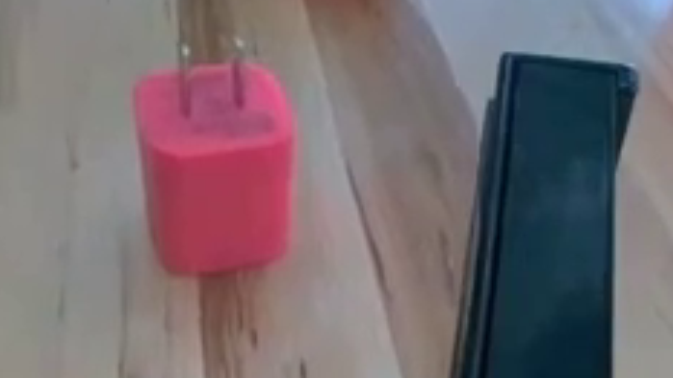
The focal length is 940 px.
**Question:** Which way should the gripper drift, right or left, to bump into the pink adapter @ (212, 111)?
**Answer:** left

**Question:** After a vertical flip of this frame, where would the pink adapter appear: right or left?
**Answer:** left

